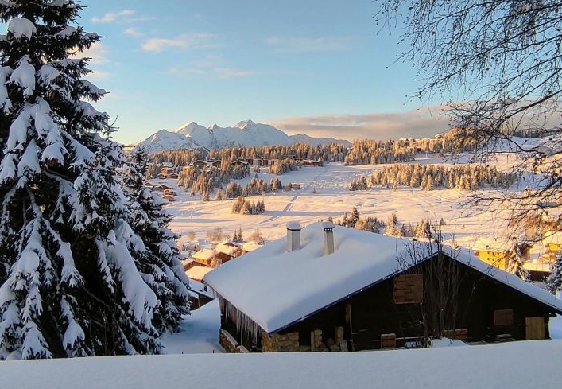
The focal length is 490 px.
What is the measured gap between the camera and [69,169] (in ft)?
34.2

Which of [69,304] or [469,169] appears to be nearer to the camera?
[469,169]

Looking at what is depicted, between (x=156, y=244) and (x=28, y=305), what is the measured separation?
45.4 ft

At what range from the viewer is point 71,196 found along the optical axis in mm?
10069

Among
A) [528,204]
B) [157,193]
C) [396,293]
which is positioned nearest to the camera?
[528,204]

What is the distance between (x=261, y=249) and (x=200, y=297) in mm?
16387

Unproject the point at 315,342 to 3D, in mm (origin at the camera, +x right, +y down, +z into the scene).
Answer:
(1037, 4731, 16906)

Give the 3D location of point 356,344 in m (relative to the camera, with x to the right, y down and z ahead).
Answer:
(2.38, 4.84, 17.29)

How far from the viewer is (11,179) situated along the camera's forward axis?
9.52 meters

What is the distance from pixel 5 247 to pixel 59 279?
132 centimetres

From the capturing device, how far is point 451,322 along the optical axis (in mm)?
16479

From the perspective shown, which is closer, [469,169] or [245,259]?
[469,169]

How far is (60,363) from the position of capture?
390 cm

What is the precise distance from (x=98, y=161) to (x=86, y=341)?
3.89 metres

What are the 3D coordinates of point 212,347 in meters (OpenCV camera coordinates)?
(-3.21, 6.81, 22.96)

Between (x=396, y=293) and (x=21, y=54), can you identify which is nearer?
(x=21, y=54)

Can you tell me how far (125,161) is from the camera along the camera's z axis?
1178 cm

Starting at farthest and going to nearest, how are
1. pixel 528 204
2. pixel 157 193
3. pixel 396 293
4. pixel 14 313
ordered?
1. pixel 157 193
2. pixel 396 293
3. pixel 14 313
4. pixel 528 204

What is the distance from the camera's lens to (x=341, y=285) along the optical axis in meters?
16.1

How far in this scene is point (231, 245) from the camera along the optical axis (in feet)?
255

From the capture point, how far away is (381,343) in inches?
687

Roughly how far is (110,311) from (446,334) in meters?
9.95

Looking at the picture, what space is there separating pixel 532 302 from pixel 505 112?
53.7 ft
